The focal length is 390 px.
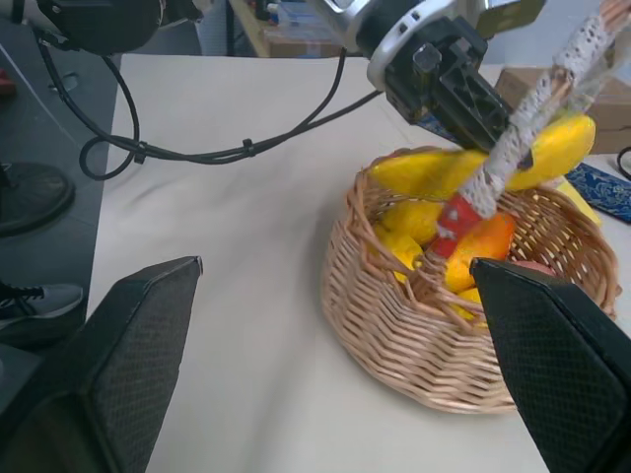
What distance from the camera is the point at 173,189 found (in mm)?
405

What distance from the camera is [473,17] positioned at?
0.243m

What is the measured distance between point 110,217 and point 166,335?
0.333 m

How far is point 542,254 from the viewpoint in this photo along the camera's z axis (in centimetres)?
33.6

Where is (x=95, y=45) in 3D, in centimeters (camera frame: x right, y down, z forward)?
(-14.3, -12.6, 25.5)

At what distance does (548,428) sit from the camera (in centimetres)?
7.0

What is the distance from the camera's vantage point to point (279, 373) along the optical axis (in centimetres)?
27.5

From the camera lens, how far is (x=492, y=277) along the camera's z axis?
9.4cm

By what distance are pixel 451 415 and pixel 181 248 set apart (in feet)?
0.837

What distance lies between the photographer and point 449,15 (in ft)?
0.738

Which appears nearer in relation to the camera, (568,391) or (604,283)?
(568,391)

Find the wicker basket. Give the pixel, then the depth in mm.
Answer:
(433, 325), 223 mm

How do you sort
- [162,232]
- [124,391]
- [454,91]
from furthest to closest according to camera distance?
1. [162,232]
2. [454,91]
3. [124,391]

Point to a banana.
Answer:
(472, 162)

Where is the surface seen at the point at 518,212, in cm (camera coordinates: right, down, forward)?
(18.6, -2.1, 34.7)

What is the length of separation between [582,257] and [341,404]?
0.217m

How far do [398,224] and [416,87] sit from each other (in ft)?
0.429

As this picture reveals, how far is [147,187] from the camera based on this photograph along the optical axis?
0.401 m
